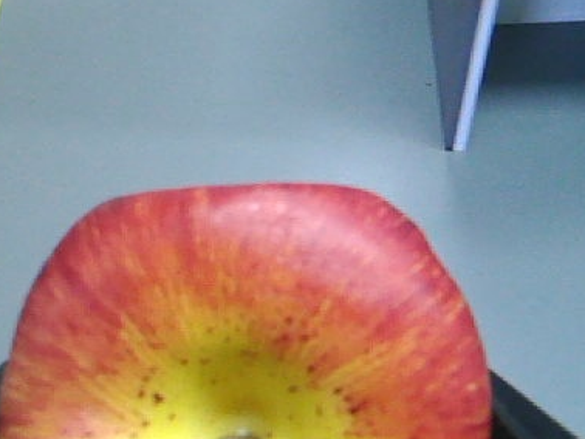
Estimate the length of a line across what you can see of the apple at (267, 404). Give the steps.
Real span ≈ 6.7 cm
Edge pixels: (0, 404), (489, 404)
Span in pixels = 489 − 0 = 489 px
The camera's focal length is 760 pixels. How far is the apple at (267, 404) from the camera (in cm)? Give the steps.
Distance from the camera = focal length × real span ÷ span in pixels = 760 × 6.7 ÷ 489 = 10.4 cm
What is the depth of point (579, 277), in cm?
126.1
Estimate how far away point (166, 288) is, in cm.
11.5
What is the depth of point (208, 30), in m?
1.654
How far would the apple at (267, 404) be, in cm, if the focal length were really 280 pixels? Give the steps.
Distance from the camera = focal length × real span ÷ span in pixels = 280 × 6.7 ÷ 489 = 3.8 cm
